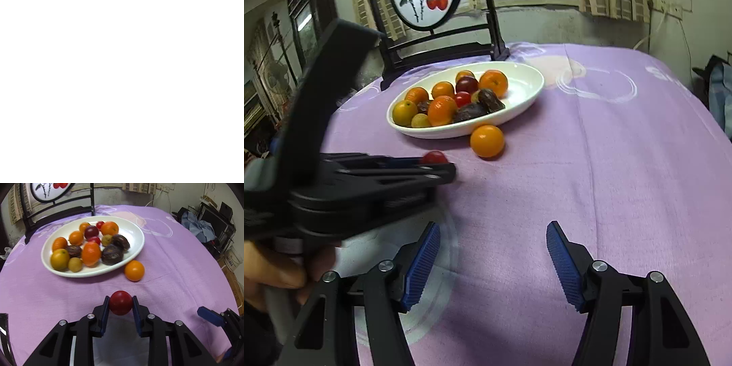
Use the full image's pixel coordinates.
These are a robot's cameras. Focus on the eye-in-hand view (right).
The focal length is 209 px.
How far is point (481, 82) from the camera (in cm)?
29.8
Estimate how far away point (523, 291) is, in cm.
12.8
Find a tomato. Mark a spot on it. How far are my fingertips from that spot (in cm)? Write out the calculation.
Where the fingertips would meet: pixel (495, 229), depth ≈ 12.9 cm
Tomato: pixel (434, 157), depth ≈ 19.5 cm
Forward = object depth - fingertip depth = 19.5 - 12.9 = 6.6 cm
Right of the fingertips ≈ -5.9 cm
Down from the fingertips ≈ -5.1 cm
Distance = √(forward² + right² + down²) = √(6.6² + (-5.9)² + (-5.1)²) = 10.2 cm
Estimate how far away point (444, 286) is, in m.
0.138
